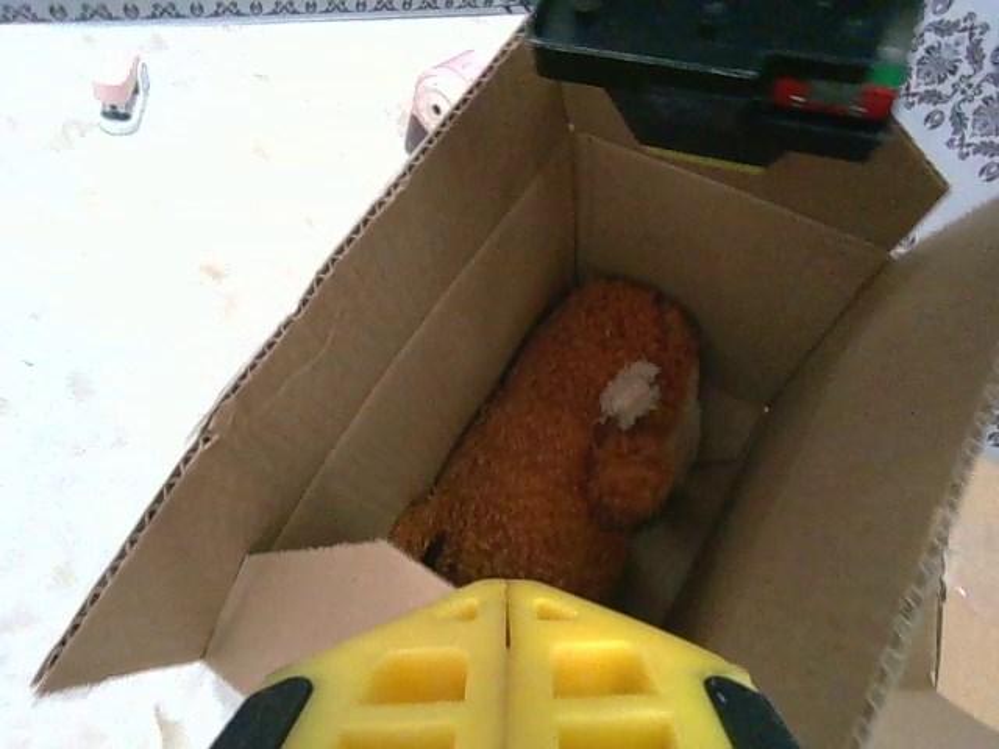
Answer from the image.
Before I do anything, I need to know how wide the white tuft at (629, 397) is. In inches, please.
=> 0.8 in
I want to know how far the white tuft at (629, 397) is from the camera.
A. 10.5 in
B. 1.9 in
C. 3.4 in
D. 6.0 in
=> A.
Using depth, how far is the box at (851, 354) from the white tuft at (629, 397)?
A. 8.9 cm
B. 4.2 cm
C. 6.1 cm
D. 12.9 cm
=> A.
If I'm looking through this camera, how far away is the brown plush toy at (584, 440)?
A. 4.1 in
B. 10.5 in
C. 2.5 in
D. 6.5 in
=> B.
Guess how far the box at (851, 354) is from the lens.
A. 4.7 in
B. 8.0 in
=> B.
